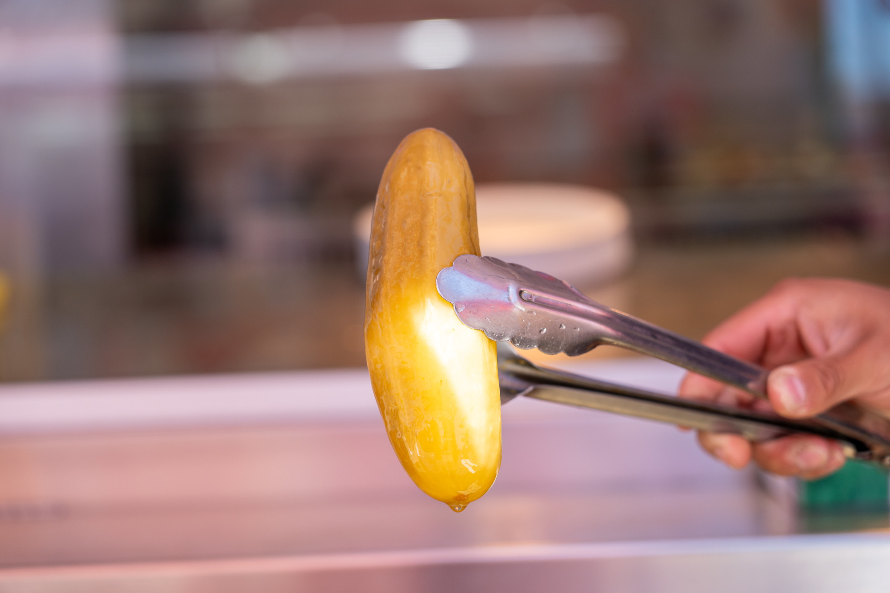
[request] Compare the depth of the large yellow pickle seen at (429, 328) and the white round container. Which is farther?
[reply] It would be the white round container.
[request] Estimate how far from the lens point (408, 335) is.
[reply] 42.9 centimetres from the camera.
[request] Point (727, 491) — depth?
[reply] Its depth is about 71.9 centimetres.
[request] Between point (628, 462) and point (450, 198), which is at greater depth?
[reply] Point (628, 462) is the farther one.
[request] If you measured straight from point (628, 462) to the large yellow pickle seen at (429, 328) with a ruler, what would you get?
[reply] About 33.8 centimetres apart.
